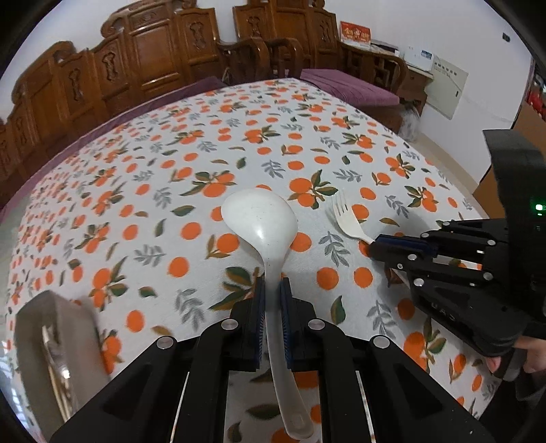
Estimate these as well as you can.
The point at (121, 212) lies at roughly 21.4 cm from the camera.
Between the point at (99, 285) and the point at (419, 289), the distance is 28.0 cm.
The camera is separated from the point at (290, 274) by 17.5 cm.
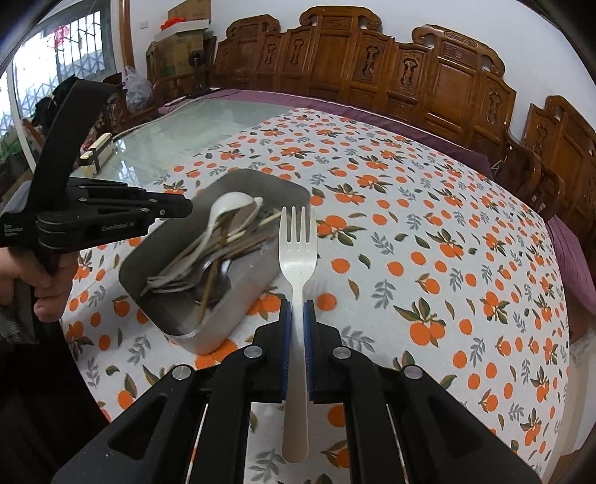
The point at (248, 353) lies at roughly 7.8 cm from the camera.
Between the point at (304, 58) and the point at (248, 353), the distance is 157.3 cm.
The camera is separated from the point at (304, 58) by 104.9 cm.
